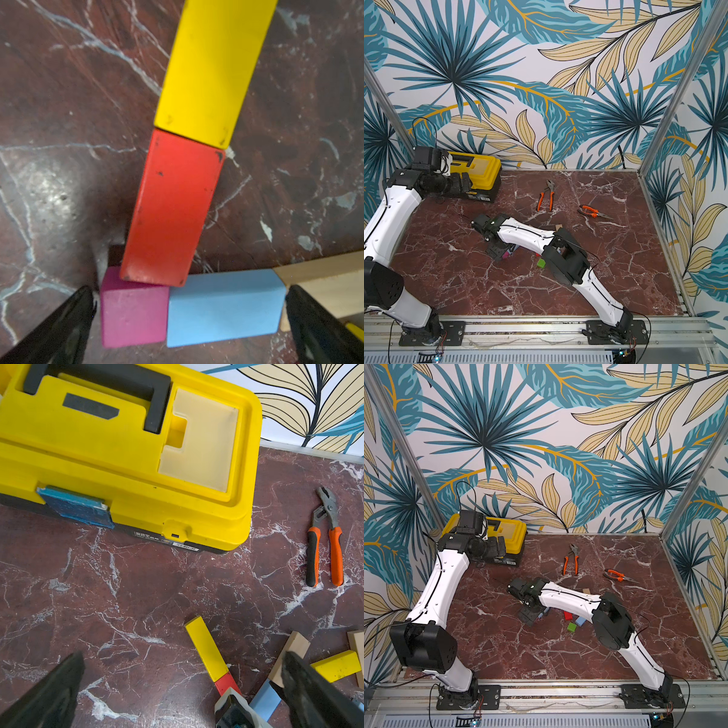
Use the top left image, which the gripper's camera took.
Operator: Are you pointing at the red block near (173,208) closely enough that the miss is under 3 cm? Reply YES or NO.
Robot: NO.
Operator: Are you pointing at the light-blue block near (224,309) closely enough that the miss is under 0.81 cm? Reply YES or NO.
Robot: NO.
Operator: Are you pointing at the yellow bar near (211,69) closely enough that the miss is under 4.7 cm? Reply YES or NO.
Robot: NO.
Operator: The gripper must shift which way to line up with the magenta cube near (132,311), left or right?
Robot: left
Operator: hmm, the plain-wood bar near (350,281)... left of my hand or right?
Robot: right
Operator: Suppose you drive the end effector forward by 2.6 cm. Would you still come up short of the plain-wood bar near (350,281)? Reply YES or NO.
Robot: NO.
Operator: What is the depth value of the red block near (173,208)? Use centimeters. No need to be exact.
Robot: 8
